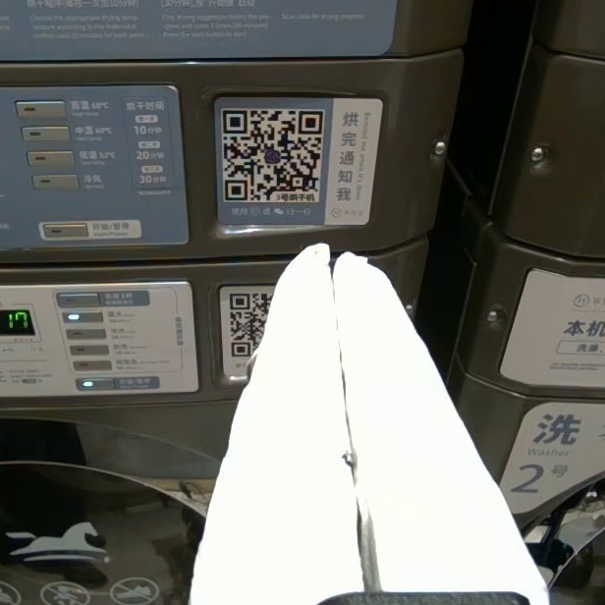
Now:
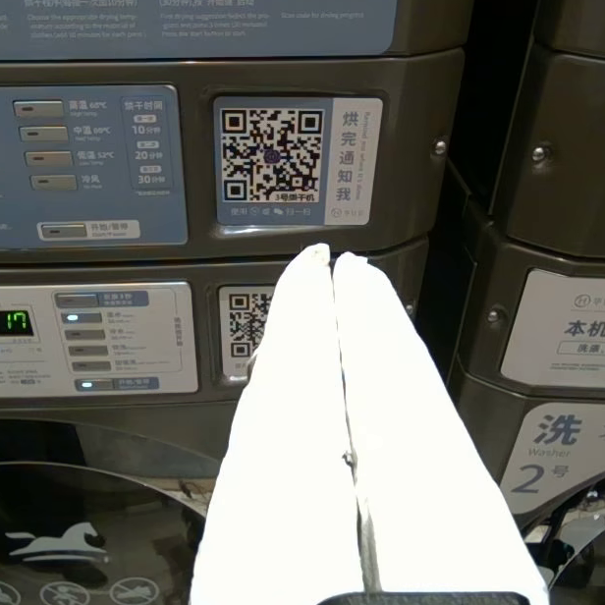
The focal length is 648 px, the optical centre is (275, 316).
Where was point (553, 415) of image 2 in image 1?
[552, 415]
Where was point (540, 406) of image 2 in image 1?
[539, 405]
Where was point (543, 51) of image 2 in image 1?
[542, 52]
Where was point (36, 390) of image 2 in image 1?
[37, 389]
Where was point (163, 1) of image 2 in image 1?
[165, 2]
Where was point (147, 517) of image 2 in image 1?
[147, 517]
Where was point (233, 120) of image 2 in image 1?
[234, 120]
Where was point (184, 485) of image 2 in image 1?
[184, 485]
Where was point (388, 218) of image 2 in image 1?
[388, 218]
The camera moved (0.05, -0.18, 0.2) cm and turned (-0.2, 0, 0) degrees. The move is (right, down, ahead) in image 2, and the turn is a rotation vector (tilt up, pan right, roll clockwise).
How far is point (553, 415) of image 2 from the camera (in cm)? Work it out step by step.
Same point in image 1: (552, 415)
Lens distortion: small
Without the rotation = (552, 415) rotated by (0.2, 0, 0) degrees = (552, 413)
Disparity in y = 413 - 415 = -2 px, too small to triangulate
Depth by eye ≈ 53.7 cm
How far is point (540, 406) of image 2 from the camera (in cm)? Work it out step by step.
Same point in image 1: (539, 405)
Lens distortion: small
Without the rotation = (539, 405) rotated by (0.2, 0, 0) degrees = (539, 403)
Disparity in y = 403 - 406 = -3 px, too small to triangulate
Depth by eye ≈ 53.1 cm
